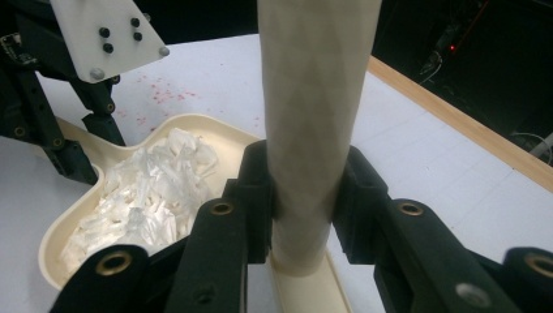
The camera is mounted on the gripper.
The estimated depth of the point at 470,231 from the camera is 0.25 m.
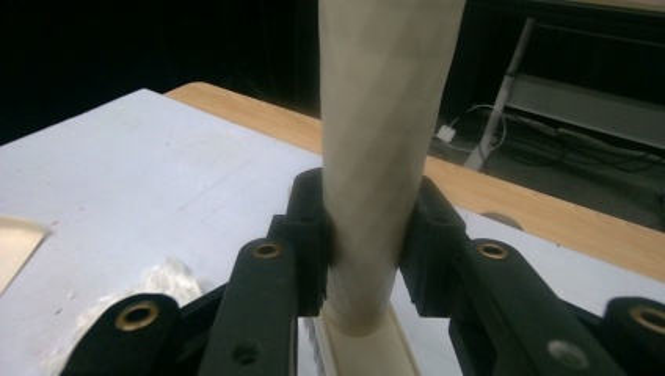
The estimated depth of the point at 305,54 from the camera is 1.42 m.
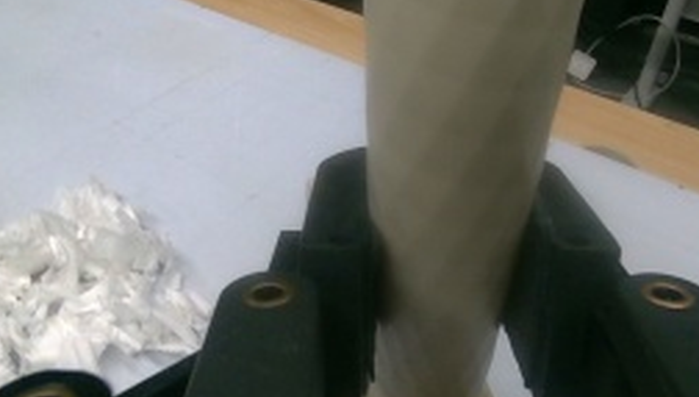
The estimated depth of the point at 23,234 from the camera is 0.32 m.
